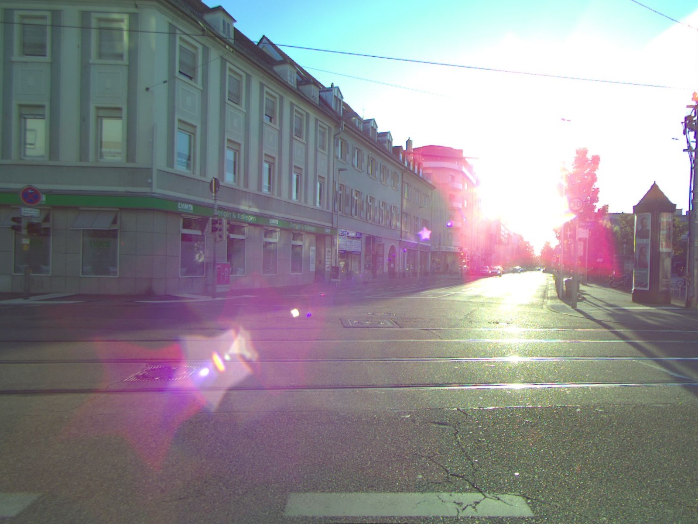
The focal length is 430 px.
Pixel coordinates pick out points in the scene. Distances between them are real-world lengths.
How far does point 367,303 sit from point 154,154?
1042 centimetres

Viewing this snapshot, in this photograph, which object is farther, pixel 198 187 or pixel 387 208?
pixel 387 208

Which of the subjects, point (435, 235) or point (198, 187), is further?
point (435, 235)

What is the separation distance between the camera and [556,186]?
973 inches

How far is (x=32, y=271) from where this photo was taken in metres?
17.3

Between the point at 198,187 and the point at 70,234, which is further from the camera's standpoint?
the point at 198,187

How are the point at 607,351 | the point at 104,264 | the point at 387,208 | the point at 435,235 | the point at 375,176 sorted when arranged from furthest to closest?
the point at 435,235 > the point at 387,208 > the point at 375,176 > the point at 104,264 > the point at 607,351

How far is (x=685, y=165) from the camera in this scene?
16.5 m

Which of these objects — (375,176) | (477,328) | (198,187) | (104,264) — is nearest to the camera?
(477,328)

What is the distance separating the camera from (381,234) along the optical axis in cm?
4030

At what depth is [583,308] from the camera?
45.4 ft

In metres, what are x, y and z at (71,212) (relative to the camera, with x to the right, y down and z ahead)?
(-10.69, -1.84, 17.28)

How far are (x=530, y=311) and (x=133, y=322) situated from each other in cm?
1032

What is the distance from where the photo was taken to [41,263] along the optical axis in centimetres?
1731

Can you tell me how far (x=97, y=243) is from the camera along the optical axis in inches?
681

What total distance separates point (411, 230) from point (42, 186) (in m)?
36.8

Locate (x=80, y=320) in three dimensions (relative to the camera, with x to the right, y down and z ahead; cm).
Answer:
(-557, 116, 926)

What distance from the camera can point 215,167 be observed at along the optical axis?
2044cm

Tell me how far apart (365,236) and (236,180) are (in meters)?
12.4

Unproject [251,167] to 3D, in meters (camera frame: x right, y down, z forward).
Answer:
(-5.05, -4.75, 22.76)

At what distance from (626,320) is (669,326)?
158 cm

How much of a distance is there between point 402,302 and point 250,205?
38.0 ft

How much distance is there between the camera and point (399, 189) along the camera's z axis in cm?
4461
